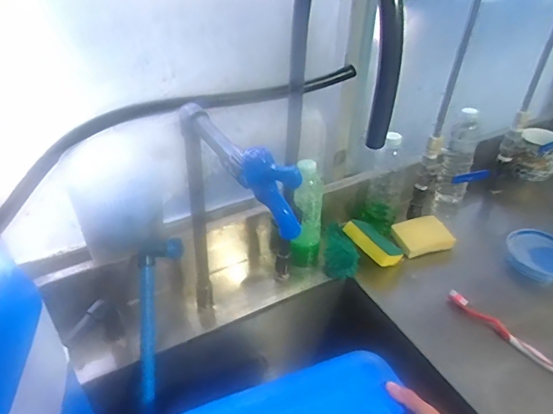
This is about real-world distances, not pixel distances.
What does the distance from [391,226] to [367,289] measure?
159mm

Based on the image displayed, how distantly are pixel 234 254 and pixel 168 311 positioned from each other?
0.646 feet

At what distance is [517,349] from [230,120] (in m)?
0.591

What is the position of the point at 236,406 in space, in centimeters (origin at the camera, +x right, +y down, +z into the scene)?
(-4.6, 23.0, 51.6)

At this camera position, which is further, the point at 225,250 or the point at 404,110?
the point at 404,110

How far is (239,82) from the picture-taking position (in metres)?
0.776

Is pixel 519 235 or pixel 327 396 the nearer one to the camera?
pixel 327 396

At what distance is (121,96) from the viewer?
704 mm

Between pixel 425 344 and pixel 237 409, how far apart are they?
0.328 metres

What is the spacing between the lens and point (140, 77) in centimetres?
69.9

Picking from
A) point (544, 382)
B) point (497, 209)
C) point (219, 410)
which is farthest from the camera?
point (497, 209)

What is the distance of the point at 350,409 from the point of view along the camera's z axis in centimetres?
52.4

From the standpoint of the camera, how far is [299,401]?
0.528 metres

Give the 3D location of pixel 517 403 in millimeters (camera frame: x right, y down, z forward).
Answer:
(333, 272, 625)

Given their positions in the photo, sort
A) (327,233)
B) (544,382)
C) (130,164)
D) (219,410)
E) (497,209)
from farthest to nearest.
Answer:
(497,209) → (327,233) → (130,164) → (544,382) → (219,410)

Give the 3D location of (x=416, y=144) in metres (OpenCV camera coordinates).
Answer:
(0.331, -0.148, 1.070)

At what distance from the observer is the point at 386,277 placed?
2.658 feet

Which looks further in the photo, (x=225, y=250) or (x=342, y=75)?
(x=225, y=250)

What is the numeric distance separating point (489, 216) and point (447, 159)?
187mm

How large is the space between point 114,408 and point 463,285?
24.24 inches

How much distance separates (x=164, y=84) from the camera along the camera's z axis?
72.0 centimetres

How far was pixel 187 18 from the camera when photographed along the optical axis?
684 mm

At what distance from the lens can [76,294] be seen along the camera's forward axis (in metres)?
0.674
